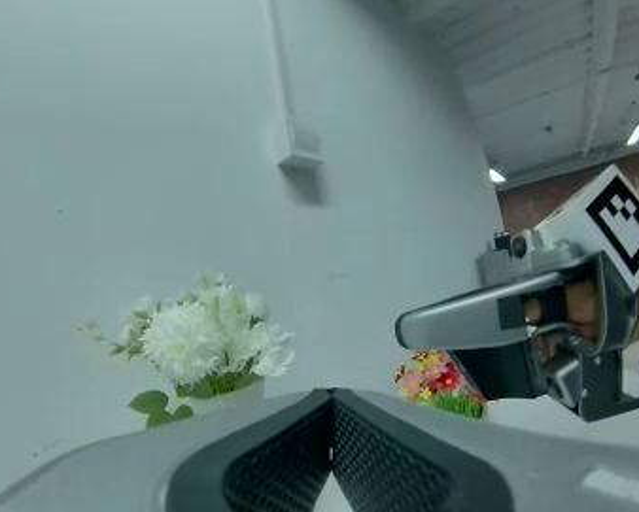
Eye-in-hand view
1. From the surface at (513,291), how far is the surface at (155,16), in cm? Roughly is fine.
65 centimeters
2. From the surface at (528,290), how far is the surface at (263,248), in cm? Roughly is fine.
38 centimeters
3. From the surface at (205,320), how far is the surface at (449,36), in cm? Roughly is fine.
189 centimeters
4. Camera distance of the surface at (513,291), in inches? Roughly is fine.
5 inches
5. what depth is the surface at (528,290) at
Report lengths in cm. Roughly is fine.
14 centimeters
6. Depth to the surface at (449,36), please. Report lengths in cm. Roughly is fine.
130 centimeters
